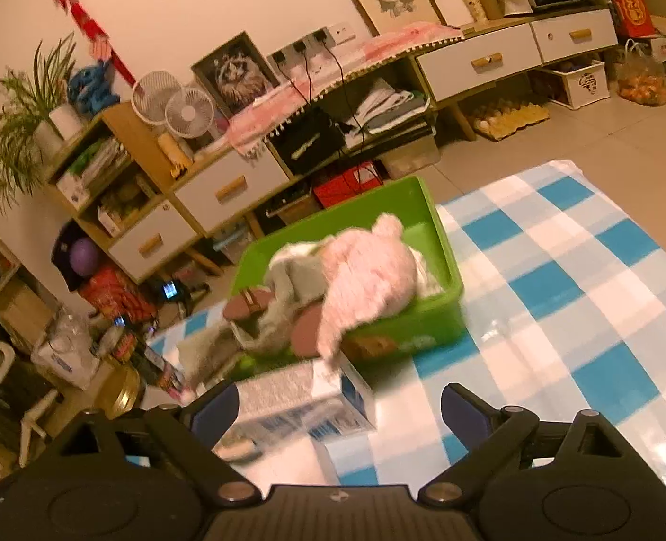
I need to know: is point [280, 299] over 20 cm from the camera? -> Yes.
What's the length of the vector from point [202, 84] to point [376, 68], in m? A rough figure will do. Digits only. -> 0.66
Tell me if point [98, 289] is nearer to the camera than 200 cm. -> Yes.
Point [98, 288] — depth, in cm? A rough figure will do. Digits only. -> 130
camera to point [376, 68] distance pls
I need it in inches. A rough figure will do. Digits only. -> 38
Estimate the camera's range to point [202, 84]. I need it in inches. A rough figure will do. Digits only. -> 45
